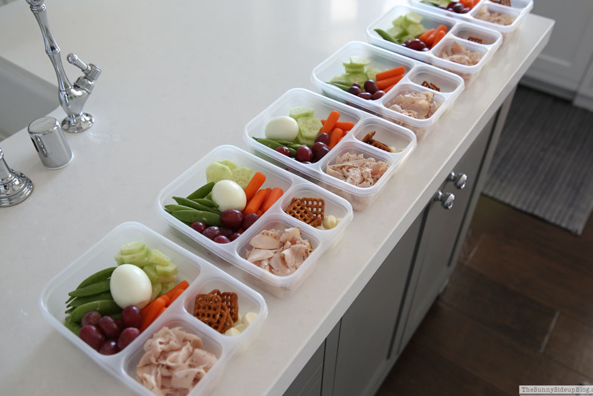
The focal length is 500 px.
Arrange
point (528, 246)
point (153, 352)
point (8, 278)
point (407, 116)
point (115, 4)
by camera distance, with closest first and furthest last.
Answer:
point (153, 352) → point (8, 278) → point (407, 116) → point (115, 4) → point (528, 246)

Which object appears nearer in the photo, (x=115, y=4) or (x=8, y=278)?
(x=8, y=278)

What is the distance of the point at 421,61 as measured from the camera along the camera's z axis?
1169 millimetres

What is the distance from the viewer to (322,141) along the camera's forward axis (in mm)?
973

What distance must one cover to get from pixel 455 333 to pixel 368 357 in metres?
0.61

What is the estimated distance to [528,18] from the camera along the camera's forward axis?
138cm

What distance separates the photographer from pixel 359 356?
1.21m

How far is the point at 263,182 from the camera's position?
91 centimetres

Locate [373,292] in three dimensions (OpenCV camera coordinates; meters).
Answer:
(0.16, 0.20, 1.07)

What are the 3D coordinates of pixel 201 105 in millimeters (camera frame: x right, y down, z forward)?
(-214, -208, 1124)

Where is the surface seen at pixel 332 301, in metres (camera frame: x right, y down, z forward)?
(0.06, 0.16, 0.77)

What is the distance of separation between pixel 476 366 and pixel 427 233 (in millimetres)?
709

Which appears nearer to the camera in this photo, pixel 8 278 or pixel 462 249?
pixel 8 278

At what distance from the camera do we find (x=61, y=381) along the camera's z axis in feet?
2.28

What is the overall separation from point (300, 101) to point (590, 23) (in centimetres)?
195

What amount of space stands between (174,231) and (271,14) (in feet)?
2.67

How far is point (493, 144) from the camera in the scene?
1.45 meters

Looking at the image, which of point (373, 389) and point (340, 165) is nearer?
point (340, 165)

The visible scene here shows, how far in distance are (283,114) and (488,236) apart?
1337mm

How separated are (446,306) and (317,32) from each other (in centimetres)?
112

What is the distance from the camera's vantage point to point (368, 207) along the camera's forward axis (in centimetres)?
91

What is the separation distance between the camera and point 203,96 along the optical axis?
3.76ft

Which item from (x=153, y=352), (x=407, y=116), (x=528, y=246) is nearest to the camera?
(x=153, y=352)
